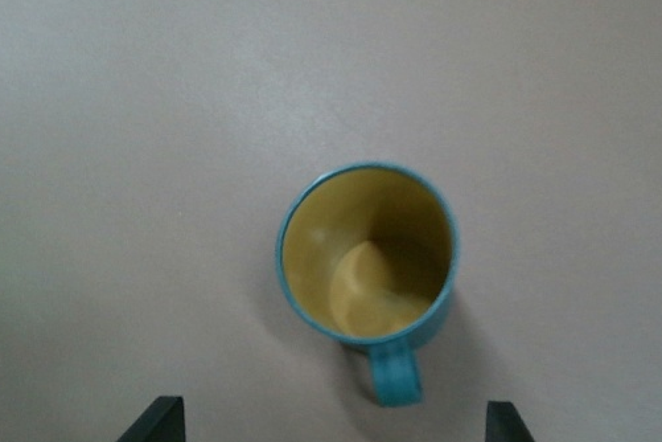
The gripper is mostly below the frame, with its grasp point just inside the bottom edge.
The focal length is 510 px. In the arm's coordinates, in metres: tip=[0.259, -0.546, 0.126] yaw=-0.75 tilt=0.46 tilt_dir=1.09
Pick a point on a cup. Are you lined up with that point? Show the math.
Cup: at (367, 266)
Where the gripper would land: (383, 425)
Error right in the picture ≈ -0.006 m
Error up in the picture ≈ 0.093 m
Picture right, in the arm's axes = (cos(yaw), sin(yaw)) = (cos(-0.75), sin(-0.75)) = (0.732, -0.682)
Picture up, in the arm's axes = (-sin(yaw), cos(yaw)) = (0.682, 0.732)
Move = error right × picture right + error up × picture up = -0.006 × (0.732, -0.682) + 0.093 × (0.682, 0.732) = (0.059, 0.072) m
New position = tip + move = (0.259, -0.546) + (0.059, 0.072) = (0.318, -0.474) m
Length of the move = √(0.059² + 0.072²) = 0.093 m
Lined up (within 0.02 m)? 0.093 ≥ 0.02, so no
